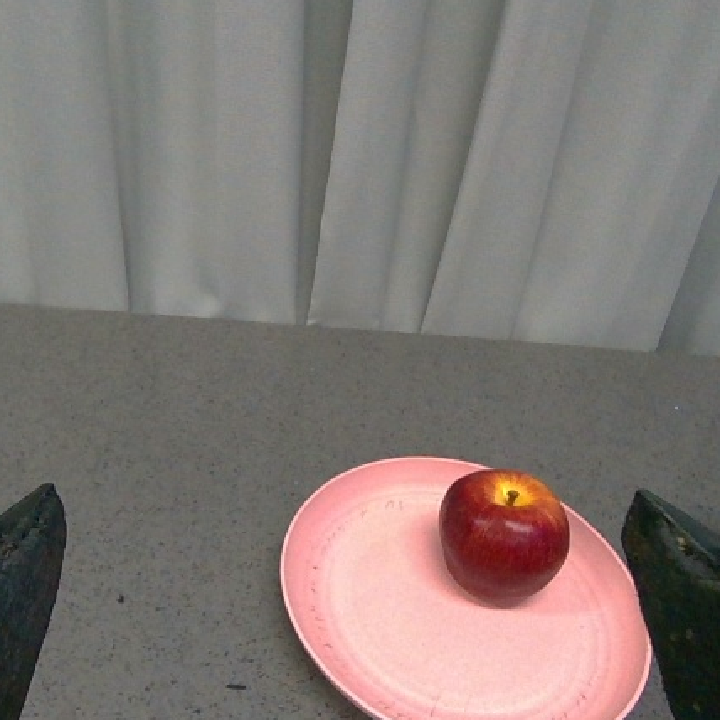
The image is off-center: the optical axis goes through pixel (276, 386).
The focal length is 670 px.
<question>How far is the apple from the closed-fingertip point along each camera axis (x right, y down, z forward)? Report x, y, z in centimetres, measured from the fingertips.</question>
<answer>(12.5, 6.3, 29.7)</answer>
